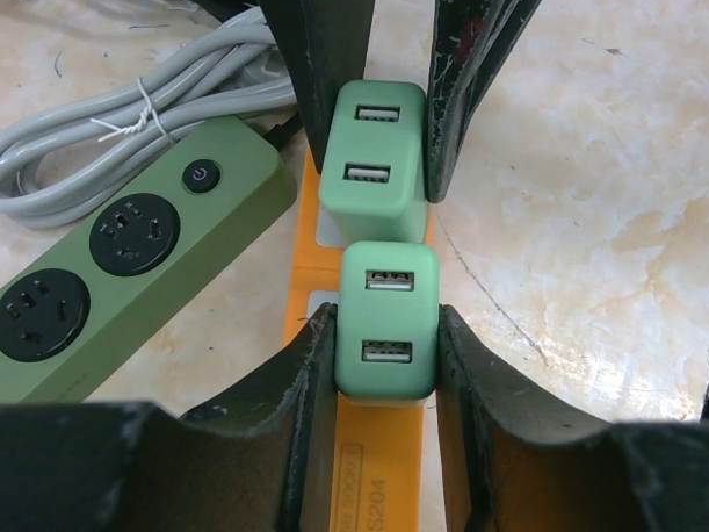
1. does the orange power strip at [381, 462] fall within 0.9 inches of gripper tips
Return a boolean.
false
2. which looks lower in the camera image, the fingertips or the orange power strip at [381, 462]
the orange power strip at [381, 462]
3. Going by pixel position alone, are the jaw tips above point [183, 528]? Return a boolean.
true
